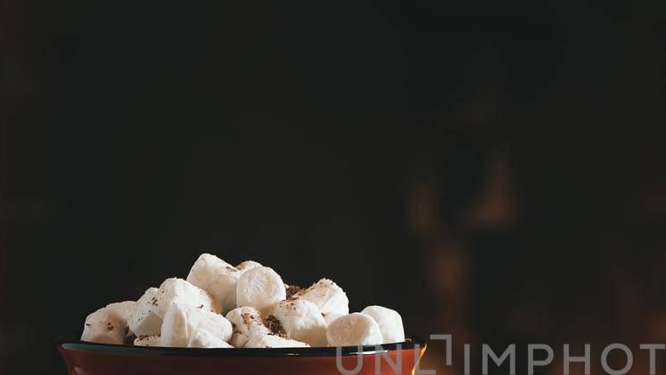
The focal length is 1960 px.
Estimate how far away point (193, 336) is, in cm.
46.3
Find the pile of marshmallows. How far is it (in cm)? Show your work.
Pixel: (239, 315)
Edges: (93, 311), (401, 317)
Apparent size = √((401 - 93)² + (317 - 311)²) = 308 px
Physical size ≈ 7.5 cm
Depth = focal length × physical size / apparent size = 1960 × 7.5 / 308 = 47.7 cm
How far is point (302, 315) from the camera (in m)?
0.478
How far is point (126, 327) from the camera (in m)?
0.484
